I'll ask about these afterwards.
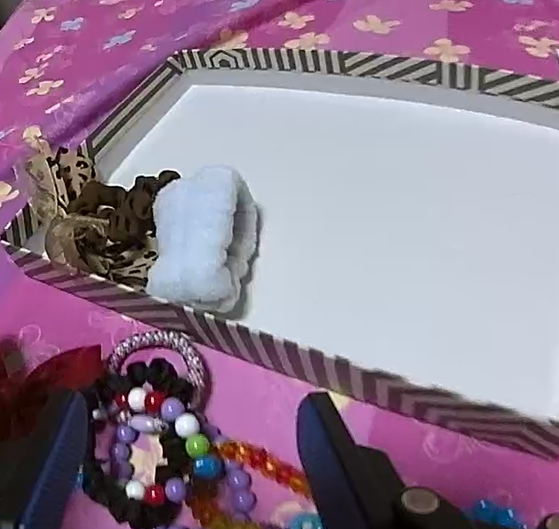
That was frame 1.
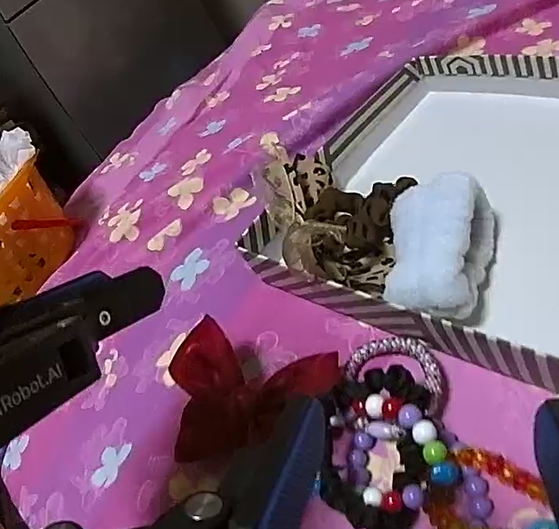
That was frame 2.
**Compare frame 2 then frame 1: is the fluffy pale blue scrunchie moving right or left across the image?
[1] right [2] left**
[2] left

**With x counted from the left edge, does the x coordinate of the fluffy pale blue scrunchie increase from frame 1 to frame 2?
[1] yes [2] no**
[1] yes

